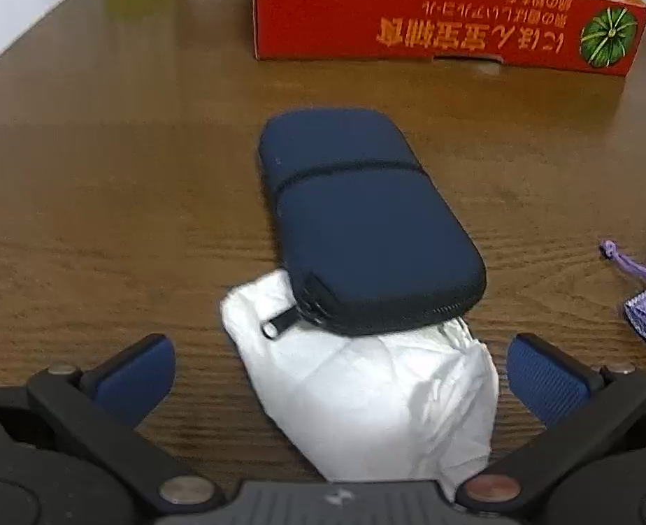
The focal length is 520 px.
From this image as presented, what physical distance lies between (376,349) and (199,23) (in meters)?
0.350

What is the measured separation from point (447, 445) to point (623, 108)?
1.058 feet

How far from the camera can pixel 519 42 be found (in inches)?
13.97

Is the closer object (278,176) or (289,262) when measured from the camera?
(289,262)

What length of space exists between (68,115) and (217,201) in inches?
5.53

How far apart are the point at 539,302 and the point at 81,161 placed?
0.245m

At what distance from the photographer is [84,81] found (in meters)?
0.329

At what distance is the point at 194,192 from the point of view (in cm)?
25.0

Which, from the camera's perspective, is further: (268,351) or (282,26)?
(282,26)

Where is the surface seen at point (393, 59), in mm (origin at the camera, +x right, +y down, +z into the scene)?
(52, -149, 361)

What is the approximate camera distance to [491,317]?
0.203 m

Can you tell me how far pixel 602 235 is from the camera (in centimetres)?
23.9

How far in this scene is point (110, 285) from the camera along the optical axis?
20.8 centimetres

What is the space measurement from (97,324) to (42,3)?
0.720m

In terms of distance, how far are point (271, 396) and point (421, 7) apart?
0.287 metres

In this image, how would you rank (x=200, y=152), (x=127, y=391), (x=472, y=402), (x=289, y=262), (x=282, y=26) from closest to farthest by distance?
(x=127, y=391) < (x=472, y=402) < (x=289, y=262) < (x=200, y=152) < (x=282, y=26)

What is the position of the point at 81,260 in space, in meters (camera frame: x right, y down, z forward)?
(-0.108, 0.001, 0.216)

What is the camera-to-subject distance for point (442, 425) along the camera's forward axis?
0.154m

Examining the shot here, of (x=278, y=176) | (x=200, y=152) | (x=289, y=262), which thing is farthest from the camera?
(x=200, y=152)

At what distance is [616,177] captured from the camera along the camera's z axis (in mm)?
275

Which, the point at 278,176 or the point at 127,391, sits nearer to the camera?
the point at 127,391

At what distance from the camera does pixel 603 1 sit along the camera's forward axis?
0.327 meters

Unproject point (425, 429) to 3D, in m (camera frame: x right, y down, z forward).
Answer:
(0.031, 0.052, 0.154)
